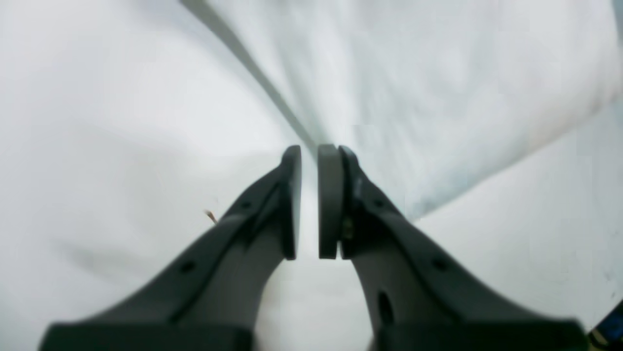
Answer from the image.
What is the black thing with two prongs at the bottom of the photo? A gripper
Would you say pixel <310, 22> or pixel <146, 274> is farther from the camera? pixel <146, 274>
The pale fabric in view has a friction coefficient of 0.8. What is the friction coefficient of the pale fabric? 0.8
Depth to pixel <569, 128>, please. 13.1 centimeters
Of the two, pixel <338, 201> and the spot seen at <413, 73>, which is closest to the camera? pixel <338, 201>
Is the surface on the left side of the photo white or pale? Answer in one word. Yes
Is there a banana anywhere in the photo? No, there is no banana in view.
